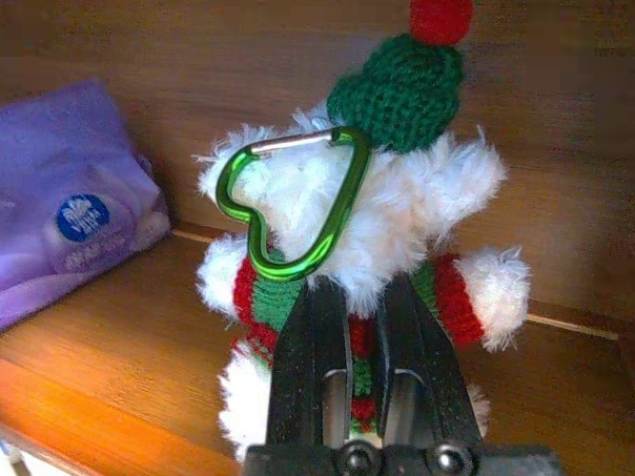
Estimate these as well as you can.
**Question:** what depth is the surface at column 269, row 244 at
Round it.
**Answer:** around 10cm

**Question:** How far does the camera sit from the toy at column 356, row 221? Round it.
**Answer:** around 9cm

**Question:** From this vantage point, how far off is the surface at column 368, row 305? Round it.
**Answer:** around 9cm

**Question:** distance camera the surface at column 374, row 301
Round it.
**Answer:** around 9cm

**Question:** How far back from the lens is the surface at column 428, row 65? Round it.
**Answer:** around 9cm

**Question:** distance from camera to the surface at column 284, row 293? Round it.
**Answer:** around 10cm

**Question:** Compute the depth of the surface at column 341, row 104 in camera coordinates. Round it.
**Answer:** around 9cm

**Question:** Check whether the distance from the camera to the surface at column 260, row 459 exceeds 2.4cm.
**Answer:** yes

